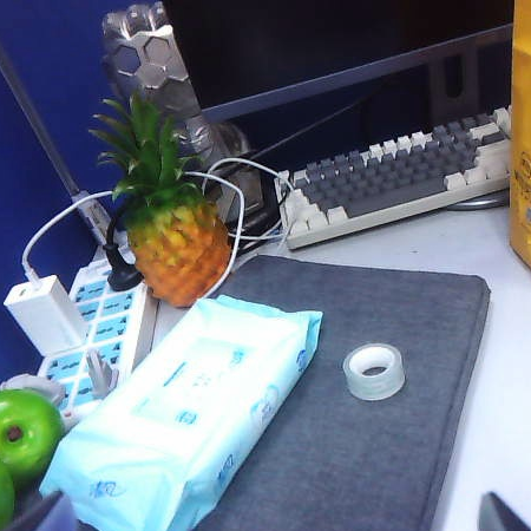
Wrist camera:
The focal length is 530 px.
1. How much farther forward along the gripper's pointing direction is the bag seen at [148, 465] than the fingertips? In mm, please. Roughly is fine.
Around 183 millimeters forward.
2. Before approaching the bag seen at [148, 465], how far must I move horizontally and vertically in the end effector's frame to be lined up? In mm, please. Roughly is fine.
Move the gripper 107 millimeters to the left and 192 millimeters down.
